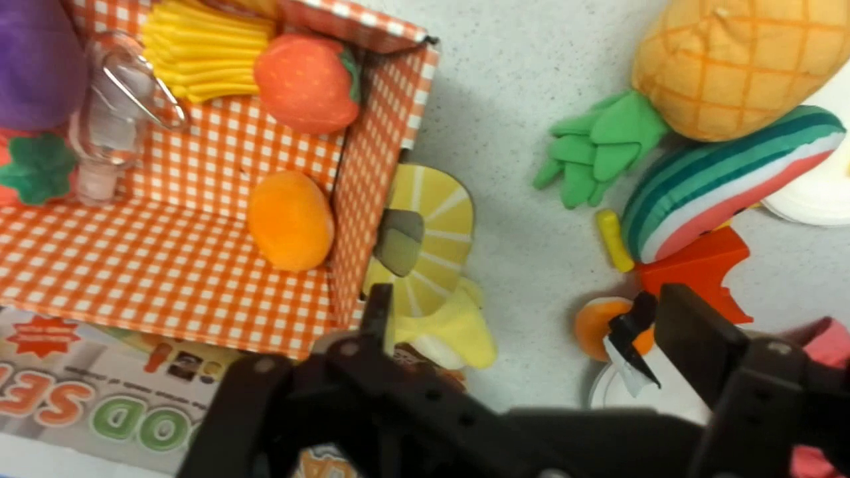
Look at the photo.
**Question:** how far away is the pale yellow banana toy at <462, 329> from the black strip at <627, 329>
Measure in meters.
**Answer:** 0.123 m

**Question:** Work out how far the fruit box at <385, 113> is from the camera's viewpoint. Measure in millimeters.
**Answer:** 236 mm

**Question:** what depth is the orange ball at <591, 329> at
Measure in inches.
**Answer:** 14.3 in

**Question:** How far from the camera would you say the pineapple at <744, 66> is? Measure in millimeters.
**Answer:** 226 mm

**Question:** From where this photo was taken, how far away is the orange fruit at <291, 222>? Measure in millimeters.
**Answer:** 278 mm

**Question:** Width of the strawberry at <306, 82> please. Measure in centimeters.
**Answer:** 4.7 cm

